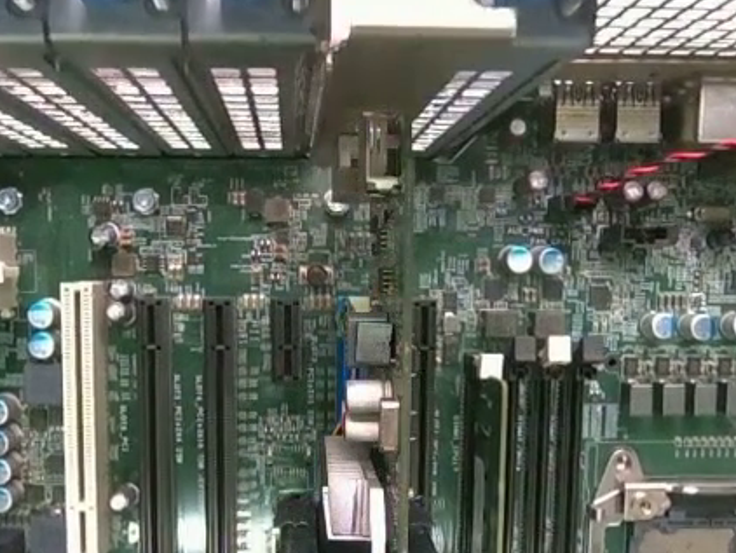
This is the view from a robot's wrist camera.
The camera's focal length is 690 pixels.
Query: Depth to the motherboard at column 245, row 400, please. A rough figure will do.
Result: 211 mm
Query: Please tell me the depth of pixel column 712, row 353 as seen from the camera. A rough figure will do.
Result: 227 mm
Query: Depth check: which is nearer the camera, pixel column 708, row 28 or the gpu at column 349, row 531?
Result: the gpu at column 349, row 531
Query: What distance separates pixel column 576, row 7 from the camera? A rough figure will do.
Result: 108 mm
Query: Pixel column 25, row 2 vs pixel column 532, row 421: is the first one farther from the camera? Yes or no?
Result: no
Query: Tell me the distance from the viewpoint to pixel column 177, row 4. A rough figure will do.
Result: 101 mm
